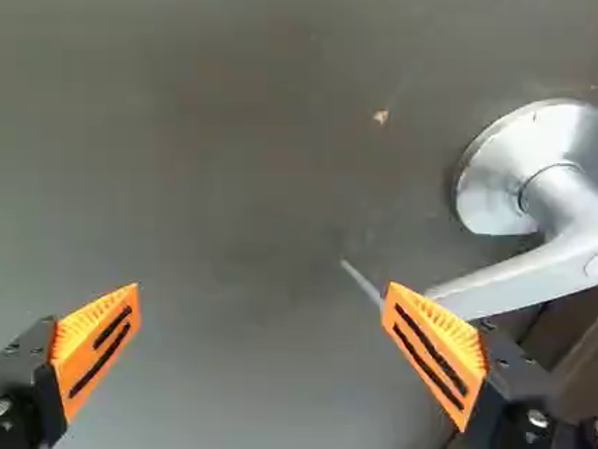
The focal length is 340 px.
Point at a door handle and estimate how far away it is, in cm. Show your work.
Location: (536, 172)
Opposite edges: (493, 123), (555, 297)
Size in pixels = √((555 − 493)² + (297 − 123)²) = 185 px
Real size ≈ 9.1 cm
Depth = focal length × real size / size in pixels = 340 × 9.1 / 185 = 16.7 cm
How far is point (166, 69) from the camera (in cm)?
17.3
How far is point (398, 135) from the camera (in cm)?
18.6
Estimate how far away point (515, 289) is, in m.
0.153
